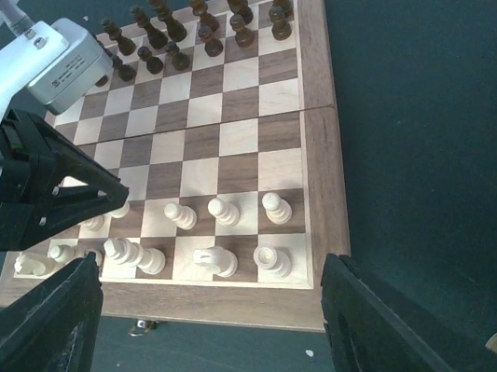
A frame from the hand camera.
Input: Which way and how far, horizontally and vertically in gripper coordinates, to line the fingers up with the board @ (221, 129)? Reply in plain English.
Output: It's 1.0 centimeters to the right and 3.9 centimeters down in the gripper's frame.
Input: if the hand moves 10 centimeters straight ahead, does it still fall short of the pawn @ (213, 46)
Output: yes
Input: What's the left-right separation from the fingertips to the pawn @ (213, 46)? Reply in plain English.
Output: Close to 0.4 centimeters to the right.
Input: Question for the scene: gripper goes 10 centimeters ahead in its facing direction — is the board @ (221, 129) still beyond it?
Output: yes
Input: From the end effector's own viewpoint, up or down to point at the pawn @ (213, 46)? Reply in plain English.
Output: Camera frame says up.
